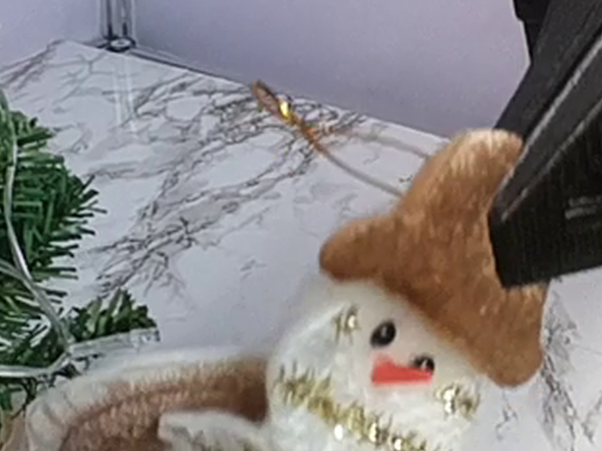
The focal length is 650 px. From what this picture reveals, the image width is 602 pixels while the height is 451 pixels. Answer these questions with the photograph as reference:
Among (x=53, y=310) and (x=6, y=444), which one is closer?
(x=53, y=310)

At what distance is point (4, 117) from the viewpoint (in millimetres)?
205

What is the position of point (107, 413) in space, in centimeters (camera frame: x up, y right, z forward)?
(-3.4, -3.4, 11.0)

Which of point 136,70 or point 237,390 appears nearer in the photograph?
point 237,390

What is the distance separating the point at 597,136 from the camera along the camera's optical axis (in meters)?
0.101

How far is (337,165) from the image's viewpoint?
0.566 metres

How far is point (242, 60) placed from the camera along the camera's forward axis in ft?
2.590

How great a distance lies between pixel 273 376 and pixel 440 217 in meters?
0.035

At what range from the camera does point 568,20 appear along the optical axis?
0.119 m

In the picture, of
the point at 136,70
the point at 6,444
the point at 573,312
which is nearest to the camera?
the point at 6,444

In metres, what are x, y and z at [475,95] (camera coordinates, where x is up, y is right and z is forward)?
(0.134, 0.183, 0.659)

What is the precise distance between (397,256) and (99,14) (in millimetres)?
833

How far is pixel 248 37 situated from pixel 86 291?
0.445 meters

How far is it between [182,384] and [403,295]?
0.132 ft

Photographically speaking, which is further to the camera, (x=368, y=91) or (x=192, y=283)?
(x=368, y=91)

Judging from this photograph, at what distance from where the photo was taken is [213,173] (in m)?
0.548

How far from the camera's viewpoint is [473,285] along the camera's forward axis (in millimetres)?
103

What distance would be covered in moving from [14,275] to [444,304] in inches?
5.23

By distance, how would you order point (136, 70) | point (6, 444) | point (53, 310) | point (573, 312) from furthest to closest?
point (136, 70), point (573, 312), point (6, 444), point (53, 310)

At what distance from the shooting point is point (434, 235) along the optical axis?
9.8 cm

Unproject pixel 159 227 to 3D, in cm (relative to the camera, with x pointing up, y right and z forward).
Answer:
(-0.2, -10.6, 48.5)

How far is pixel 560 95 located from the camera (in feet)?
0.350

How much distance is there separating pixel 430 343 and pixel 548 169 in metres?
0.034
